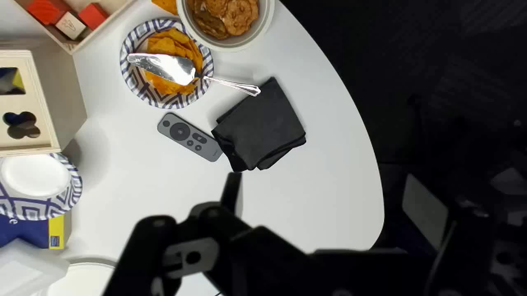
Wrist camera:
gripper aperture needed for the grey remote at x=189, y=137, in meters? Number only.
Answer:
0.048
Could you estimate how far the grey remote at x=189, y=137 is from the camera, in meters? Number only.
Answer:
0.610
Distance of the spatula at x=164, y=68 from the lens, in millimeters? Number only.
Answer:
527
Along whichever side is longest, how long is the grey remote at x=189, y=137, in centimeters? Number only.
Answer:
14.1
